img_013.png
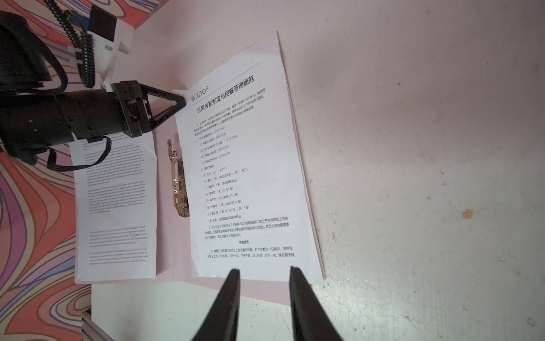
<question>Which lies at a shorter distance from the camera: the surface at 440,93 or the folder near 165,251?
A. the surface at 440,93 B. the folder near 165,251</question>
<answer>A.</answer>
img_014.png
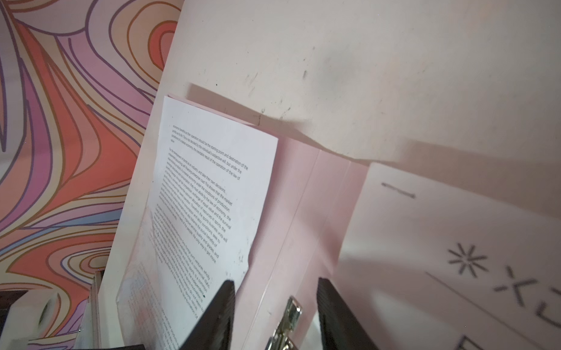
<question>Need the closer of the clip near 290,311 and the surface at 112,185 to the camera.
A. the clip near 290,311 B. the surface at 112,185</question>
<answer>A.</answer>
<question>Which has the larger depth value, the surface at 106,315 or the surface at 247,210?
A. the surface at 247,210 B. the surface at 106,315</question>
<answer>B.</answer>
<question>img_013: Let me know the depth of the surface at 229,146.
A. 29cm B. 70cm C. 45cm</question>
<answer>A.</answer>
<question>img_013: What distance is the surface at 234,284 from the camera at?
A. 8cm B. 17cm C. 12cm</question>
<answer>A.</answer>
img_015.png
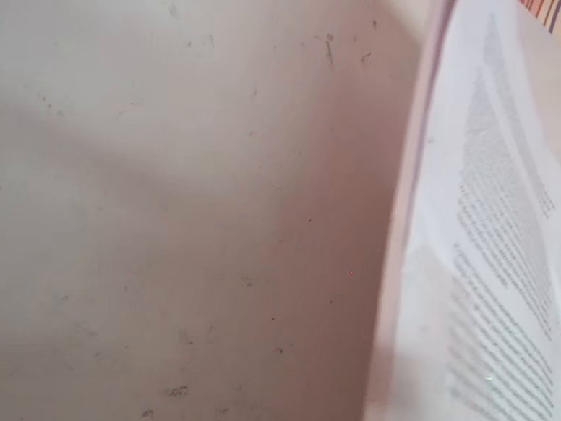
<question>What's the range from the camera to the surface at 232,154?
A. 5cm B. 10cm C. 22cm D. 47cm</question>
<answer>C.</answer>
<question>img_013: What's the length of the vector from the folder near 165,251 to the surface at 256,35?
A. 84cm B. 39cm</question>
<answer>B.</answer>
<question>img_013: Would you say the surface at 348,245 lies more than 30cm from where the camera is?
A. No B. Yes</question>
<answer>A.</answer>
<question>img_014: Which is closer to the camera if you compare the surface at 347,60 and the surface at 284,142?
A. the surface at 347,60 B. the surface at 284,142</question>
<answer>A.</answer>
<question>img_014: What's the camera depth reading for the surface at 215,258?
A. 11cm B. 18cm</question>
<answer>B.</answer>
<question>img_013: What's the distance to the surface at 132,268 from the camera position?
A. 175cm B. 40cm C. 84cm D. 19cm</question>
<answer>B.</answer>
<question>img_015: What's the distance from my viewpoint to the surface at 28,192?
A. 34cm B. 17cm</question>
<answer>B.</answer>
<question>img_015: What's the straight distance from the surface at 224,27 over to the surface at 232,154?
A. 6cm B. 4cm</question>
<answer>A.</answer>
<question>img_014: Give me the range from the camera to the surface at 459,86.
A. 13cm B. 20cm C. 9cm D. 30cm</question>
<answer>C.</answer>
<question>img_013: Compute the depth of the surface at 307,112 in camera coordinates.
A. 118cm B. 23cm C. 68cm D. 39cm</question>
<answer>B.</answer>
